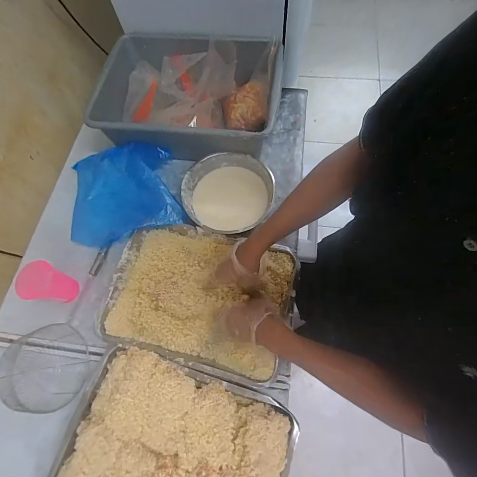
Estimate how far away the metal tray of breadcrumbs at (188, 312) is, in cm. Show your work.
Edge pixels: (113, 277), (289, 317)
Actual span ≈ 39.0 cm
Apparent span = √((289 - 113)² + (317 - 277)²) = 180 px
Focal length ≈ 280 px
Depth = focal length · actual span / apparent span = 280 · 39.0 / 180 = 60.7 cm
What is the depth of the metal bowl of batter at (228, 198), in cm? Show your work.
Edge pixels: (180, 193), (274, 193)
Actual span ≈ 23.0 cm
Apparent span = 274 - 180 = 94 px
Depth = focal length · actual span / apparent span = 280 · 23.0 / 94 = 68.5 cm
